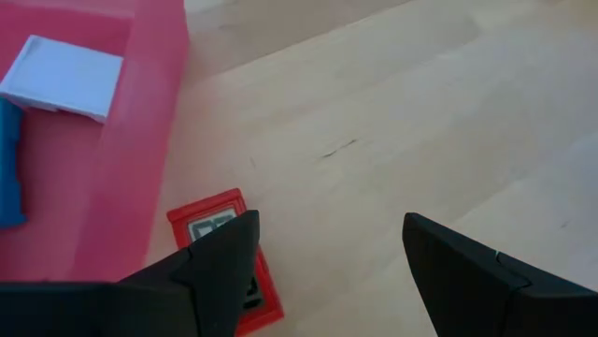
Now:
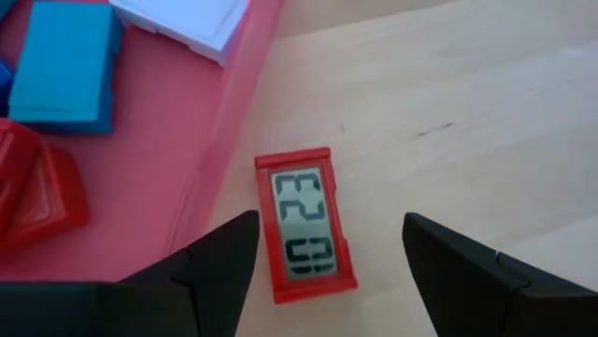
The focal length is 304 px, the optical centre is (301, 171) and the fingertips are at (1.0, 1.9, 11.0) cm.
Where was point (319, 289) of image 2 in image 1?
[248, 326]
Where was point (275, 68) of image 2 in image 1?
[184, 117]
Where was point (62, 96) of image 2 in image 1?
out of view
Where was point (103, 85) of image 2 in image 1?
[2, 174]
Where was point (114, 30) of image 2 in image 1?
[9, 118]
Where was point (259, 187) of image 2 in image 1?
[176, 239]
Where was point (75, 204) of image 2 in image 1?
out of view
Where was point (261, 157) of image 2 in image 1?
[172, 212]
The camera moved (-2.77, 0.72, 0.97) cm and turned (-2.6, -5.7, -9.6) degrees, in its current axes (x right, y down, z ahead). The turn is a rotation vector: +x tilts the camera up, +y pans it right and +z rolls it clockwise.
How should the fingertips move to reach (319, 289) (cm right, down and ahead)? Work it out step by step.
Same point in image 1: (248, 326)
Lens distortion: small
Corrected for the turn = (248, 326) rotated by (2.6, 5.7, 9.6) degrees = (256, 299)
Shift in x = 256 - 319 = -63 px
Pixels from centre = 256 - 301 = -45 px
Depth = (focal length * move right - pixels from centre * move ahead) / shift = (304 * (-2.77) - (-45) * 0.97) / (-63) = (-842.08 - (-43.65)) / (-63) = -798.43 / (-63) = 12.7 cm
Right of the camera = (x - centre x) * depth / focal length = (319 - 301) * 12.7 / 304 = 0.8 cm
Down from the camera = (y - centre y) * depth / focal length = (289 - 171) * 12.7 / 304 = 4.9 cm
Offset = (right, down, depth) - fingertips = (0.8, 4.9, 12.7) - (1.0, 1.9, 11.0) = (-0.2, 3.0, 1.7) cm
Would the fingertips close on that exact spot? no
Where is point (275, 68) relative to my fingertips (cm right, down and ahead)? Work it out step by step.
Same point in image 1: (184, 117)
Lens distortion: small
Corrected for the turn = (184, 117) rotated by (2.6, 5.7, 9.6) degrees = (228, 89)
Shift in x = 228 - 275 = -47 px
Pixels from centre = 228 - 301 = -73 px
Depth = (focal length * move right - pixels from centre * move ahead) / shift = (304 * (-2.77) - (-73) * 0.97) / (-47) = (-842.08 - (-70.81)) / (-47) = -771.27 / (-47) = 16.4 cm
Right of the camera = (x - centre x) * depth / focal length = (275 - 301) * 16.4 / 304 = -1.4 cm
Down from the camera = (y - centre y) * depth / focal length = (68 - 171) * 16.4 / 304 = -5.6 cm
Offset = (right, down, depth) - fingertips = (-1.4, -5.6, 16.4) - (1.0, 1.9, 11.0) = (-2.4, -7.5, 5.4) cm
Would the fingertips close on that exact spot? no
